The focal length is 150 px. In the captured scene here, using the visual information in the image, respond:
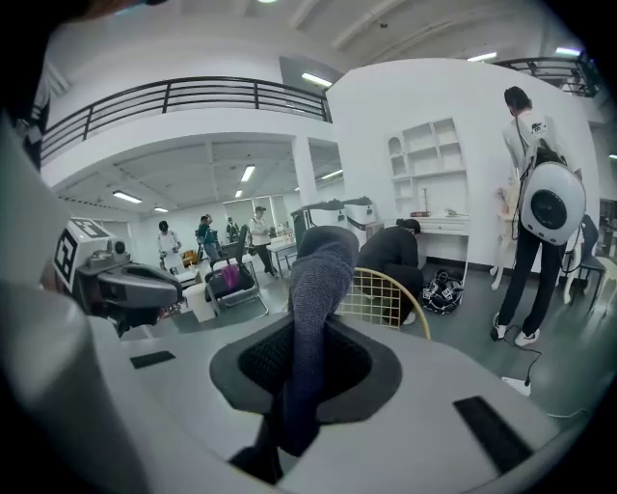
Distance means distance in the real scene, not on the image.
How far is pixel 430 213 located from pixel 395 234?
0.885 meters

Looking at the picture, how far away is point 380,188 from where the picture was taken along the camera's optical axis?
6.991 feet

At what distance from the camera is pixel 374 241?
1.157 meters

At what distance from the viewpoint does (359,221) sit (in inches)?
83.48

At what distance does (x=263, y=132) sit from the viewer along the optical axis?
6.290 feet

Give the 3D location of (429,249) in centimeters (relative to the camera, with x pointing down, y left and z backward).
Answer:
(9.8, -177.8, -182.7)

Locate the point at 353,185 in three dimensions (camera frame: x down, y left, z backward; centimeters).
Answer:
(-108.5, -82.4, -261.9)

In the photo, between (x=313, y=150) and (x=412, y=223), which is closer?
(x=412, y=223)

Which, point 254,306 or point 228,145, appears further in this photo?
point 228,145

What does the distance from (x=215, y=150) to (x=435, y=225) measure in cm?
378.6

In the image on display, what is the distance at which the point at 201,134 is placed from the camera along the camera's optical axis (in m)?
1.466

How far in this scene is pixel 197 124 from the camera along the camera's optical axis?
4.529 ft

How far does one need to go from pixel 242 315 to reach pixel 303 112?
3683mm

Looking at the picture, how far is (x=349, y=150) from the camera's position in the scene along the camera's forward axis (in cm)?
244.9

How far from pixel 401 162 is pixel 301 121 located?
185.3 centimetres

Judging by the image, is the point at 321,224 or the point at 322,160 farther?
the point at 322,160

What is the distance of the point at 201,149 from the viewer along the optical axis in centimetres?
211.2
